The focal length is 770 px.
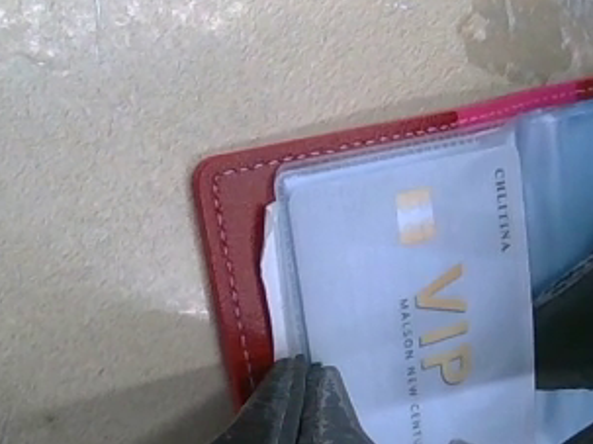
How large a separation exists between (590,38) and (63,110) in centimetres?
13.2

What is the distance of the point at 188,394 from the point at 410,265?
1.98 inches

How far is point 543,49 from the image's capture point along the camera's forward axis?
0.182 meters

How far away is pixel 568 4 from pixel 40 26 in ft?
0.412

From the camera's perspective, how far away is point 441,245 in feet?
0.514

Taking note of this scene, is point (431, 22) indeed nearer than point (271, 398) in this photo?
No

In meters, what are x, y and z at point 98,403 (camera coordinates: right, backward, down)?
(-0.034, -0.133, 0.032)

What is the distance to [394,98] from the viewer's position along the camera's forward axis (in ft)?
0.524

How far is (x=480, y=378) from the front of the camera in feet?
0.544

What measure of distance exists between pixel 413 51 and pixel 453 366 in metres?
0.068

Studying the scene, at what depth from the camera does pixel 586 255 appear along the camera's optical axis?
0.181m

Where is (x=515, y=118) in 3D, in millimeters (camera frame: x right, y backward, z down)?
(49, -169, -23)

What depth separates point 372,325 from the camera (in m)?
0.152

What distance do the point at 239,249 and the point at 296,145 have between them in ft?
0.075

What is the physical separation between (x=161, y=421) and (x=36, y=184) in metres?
0.048

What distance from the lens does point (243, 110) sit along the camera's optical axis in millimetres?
142

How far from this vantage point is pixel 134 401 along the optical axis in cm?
13.6

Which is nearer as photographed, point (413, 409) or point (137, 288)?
point (137, 288)

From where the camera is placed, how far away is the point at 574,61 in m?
0.188

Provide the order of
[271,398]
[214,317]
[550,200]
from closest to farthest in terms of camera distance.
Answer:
[271,398] → [214,317] → [550,200]

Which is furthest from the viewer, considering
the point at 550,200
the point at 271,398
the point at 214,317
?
the point at 550,200

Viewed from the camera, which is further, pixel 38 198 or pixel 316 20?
pixel 316 20

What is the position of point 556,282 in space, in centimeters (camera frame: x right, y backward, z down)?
(6.1, -17.3, 1.4)
